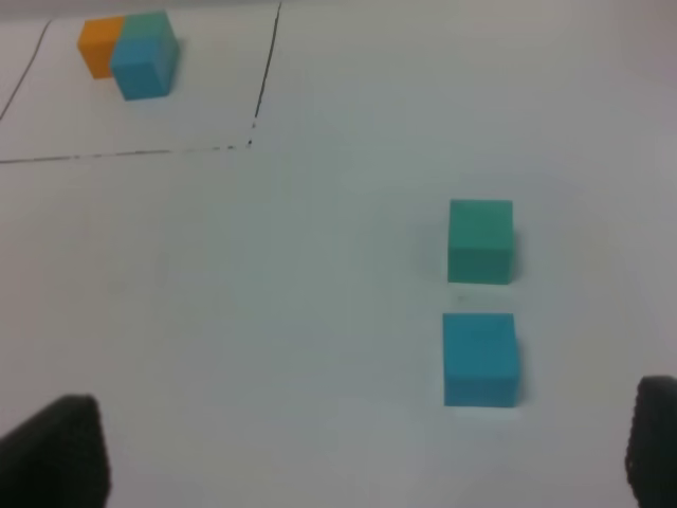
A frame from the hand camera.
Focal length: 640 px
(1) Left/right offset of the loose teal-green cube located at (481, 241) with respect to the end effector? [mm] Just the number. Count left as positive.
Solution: -94
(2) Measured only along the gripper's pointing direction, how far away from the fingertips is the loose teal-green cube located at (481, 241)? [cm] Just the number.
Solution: 27
